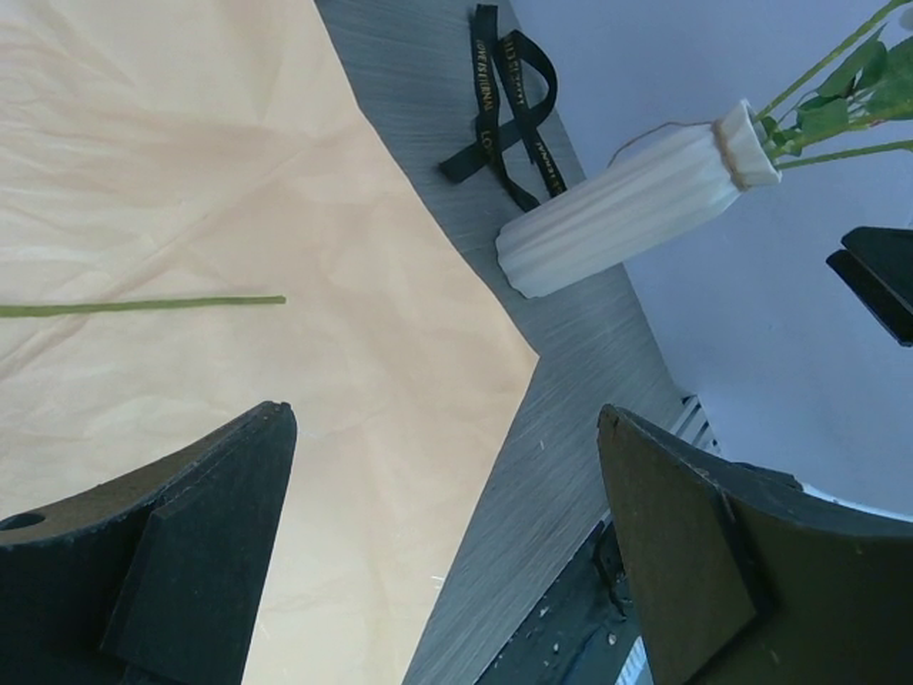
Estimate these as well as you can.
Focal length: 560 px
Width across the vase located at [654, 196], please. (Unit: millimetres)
Around 76 mm.
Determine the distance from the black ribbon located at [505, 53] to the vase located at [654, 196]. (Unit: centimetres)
Around 34.7 cm.
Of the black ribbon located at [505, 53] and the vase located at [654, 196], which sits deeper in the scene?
The black ribbon.
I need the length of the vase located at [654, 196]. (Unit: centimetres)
Around 23.8 cm.
